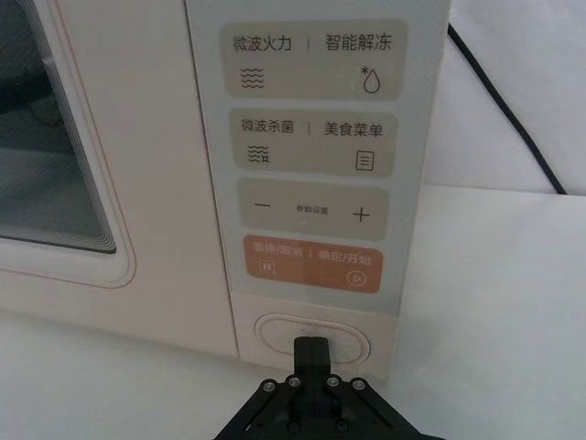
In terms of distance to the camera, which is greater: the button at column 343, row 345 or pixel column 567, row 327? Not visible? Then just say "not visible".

pixel column 567, row 327

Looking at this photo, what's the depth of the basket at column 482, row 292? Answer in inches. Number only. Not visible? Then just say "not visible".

not visible

